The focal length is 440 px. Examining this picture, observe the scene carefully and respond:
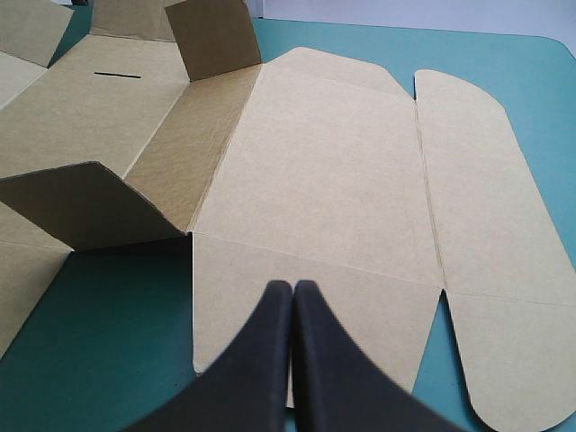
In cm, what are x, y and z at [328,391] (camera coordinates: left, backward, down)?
(-0.7, -7.0, 3.1)

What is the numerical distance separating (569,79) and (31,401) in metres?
0.66

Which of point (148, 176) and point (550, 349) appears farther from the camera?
point (148, 176)

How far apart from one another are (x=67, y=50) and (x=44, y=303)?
41.1 centimetres

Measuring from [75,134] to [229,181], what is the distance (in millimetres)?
173

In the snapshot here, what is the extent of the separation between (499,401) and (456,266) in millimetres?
101

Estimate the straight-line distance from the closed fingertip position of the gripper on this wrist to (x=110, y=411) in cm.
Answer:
18.8

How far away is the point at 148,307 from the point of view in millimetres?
306

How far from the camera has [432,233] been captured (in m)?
0.36

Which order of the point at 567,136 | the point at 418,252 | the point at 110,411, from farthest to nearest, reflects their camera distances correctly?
1. the point at 567,136
2. the point at 418,252
3. the point at 110,411

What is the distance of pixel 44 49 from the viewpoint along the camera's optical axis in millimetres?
558

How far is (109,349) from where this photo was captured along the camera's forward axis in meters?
0.28

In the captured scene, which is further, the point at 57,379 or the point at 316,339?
the point at 57,379

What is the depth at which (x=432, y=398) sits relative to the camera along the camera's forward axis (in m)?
0.26

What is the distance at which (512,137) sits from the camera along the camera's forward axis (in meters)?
0.47

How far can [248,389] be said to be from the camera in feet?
0.23

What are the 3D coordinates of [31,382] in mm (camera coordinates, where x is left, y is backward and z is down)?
(151, -264, 110)

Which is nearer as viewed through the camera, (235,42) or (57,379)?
(57,379)

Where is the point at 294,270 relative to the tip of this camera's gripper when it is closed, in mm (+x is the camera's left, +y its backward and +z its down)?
(-5, -206, 24)

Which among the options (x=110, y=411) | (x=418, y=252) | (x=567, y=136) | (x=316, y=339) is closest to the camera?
(x=316, y=339)

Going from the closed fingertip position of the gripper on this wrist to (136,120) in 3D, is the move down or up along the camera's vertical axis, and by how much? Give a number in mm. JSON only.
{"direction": "up", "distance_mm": 111}

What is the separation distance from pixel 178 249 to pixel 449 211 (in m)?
0.23

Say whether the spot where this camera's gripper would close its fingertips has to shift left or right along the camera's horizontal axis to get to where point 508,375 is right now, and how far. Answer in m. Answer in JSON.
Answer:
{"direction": "right", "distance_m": 0.134}

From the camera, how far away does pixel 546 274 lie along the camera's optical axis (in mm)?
336

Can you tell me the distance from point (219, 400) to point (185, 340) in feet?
0.77

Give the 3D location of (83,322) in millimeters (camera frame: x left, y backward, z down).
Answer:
(134, -295, 84)

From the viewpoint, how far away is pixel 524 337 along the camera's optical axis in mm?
294
